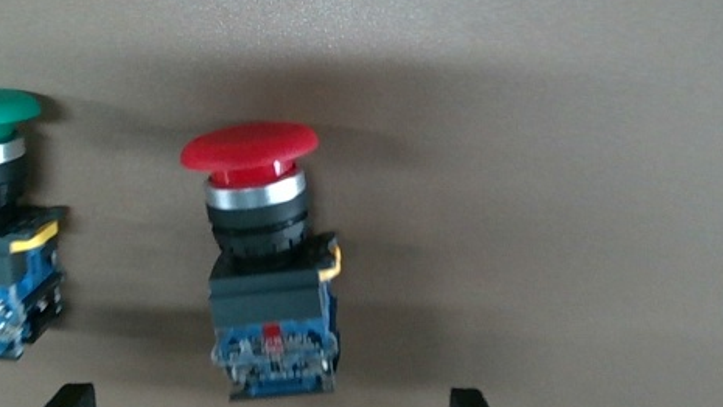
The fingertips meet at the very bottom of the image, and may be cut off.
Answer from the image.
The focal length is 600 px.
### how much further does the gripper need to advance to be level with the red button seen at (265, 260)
roughly 0.014 m

